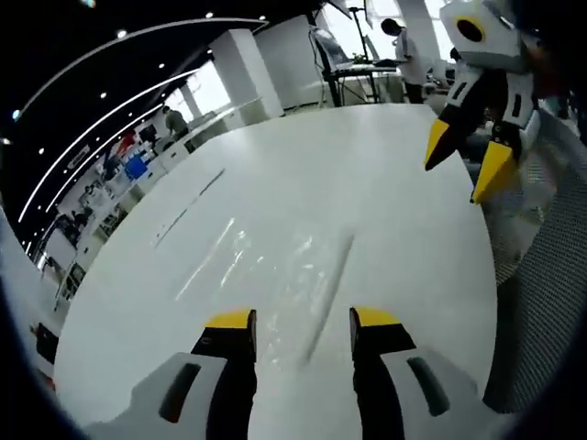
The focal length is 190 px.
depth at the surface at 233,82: 351 cm.
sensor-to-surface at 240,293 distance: 21 cm.
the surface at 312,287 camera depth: 19 cm.
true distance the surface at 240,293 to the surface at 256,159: 39 cm.
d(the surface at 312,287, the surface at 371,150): 30 cm.
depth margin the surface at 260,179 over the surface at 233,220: 8 cm.
